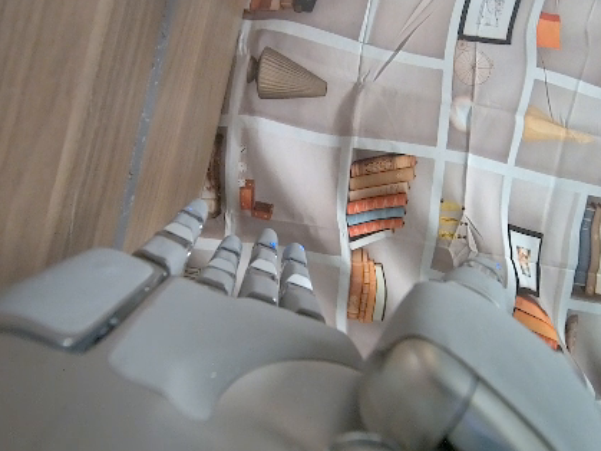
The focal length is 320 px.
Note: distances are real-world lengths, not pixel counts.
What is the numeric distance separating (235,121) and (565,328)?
69.5 cm

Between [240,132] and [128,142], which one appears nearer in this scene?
[128,142]

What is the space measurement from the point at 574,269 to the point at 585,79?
315 mm

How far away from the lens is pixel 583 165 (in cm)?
59.8

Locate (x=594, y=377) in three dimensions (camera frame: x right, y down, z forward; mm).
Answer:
(554, 264, 622)

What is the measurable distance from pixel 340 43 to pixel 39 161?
500mm

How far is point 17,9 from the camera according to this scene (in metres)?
0.124

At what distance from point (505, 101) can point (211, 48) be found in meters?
0.491

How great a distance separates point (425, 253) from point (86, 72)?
0.523 meters

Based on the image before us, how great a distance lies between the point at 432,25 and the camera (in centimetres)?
55.9

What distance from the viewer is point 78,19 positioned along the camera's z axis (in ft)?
0.515

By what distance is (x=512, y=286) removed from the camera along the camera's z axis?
548 mm

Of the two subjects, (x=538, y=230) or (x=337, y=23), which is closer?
(x=337, y=23)

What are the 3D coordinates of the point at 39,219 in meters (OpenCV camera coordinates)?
(-0.135, -0.003, 0.160)

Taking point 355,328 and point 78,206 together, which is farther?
point 355,328

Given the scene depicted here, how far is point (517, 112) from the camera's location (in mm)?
564

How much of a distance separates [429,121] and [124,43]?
1.567 ft

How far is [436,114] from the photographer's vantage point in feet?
1.787

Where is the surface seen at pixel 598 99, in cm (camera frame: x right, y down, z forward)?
(53.4, -20.8, 59.1)

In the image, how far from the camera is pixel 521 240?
0.585 m

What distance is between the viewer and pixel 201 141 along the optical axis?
43.1 centimetres

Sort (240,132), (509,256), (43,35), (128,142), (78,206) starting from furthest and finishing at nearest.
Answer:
1. (509,256)
2. (240,132)
3. (128,142)
4. (78,206)
5. (43,35)

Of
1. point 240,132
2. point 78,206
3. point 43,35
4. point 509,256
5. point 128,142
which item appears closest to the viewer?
point 43,35
